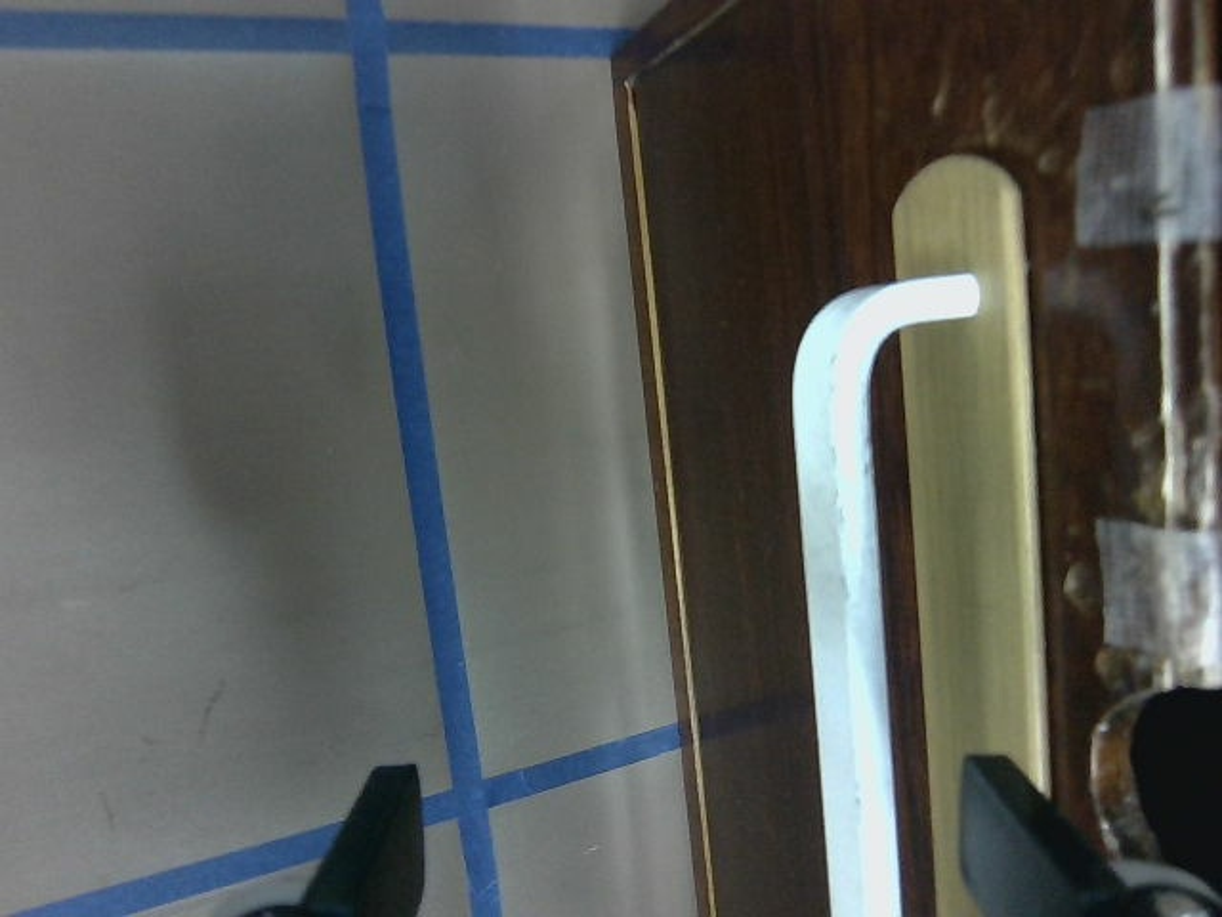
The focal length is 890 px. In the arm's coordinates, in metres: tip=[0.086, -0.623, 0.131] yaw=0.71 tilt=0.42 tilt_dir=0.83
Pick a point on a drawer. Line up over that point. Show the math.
Drawer: pixel (762, 574)
Where the gripper would land: (484, 617)
Error right in the image ≈ 0.062 m
Error up in the image ≈ 0.019 m
Image right, in the arm's axes = (cos(yaw), sin(yaw)) = (cos(0.71), sin(0.71)) = (0.758, 0.652)
Image up, in the arm's axes = (-sin(yaw), cos(yaw)) = (-0.652, 0.758)
Move = error right · image right + error up · image up = 0.062 · (0.758, 0.652) + 0.019 · (-0.652, 0.758) = (0.035, 0.055) m
Goal = tip + move = (0.086, -0.623) + (0.035, 0.055) = (0.121, -0.568) m
Distance to move = √(0.035² + 0.055²) = 0.065 m
Already lined up (within 0.02 m)? 0.065 ≥ 0.02, so no
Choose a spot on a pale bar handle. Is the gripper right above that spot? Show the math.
Pale bar handle: pixel (839, 574)
Where the gripper would land: (484, 617)
Error right in the image ≈ 0.020 m
Error up in the image ≈ 0.038 m
Image right, in the arm's axes = (cos(yaw), sin(yaw)) = (cos(0.71), sin(0.71)) = (0.758, 0.652)
Image up, in the arm's axes = (-sin(yaw), cos(yaw)) = (-0.652, 0.758)
Move = error right · image right + error up · image up = 0.020 · (0.758, 0.652) + 0.038 · (-0.652, 0.758) = (-0.010, 0.042) m
Goal = tip + move = (0.086, -0.623) + (-0.010, 0.042) = (0.076, -0.581) m
Distance to move = √((-0.010)² + 0.042²) = 0.043 m
Lined up (within 0.02 m)? 0.043 ≥ 0.02, so no
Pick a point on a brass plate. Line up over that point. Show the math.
Brass plate: pixel (974, 574)
Where the gripper would land: (484, 617)
Error right in the image ≈ 0.050 m
Error up in the image ≈ 0.035 m
Image right, in the arm's axes = (cos(yaw), sin(yaw)) = (cos(0.71), sin(0.71)) = (0.758, 0.652)
Image up, in the arm's axes = (-sin(yaw), cos(yaw)) = (-0.652, 0.758)
Move = error right · image right + error up · image up = 0.050 · (0.758, 0.652) + 0.035 · (-0.652, 0.758) = (0.015, 0.059) m
Goal = tip + move = (0.086, -0.623) + (0.015, 0.059) = (0.101, -0.564) m
Distance to move = √(0.015² + 0.059²) = 0.061 m
Already lined up (within 0.02 m)? 0.061 ≥ 0.02, so no
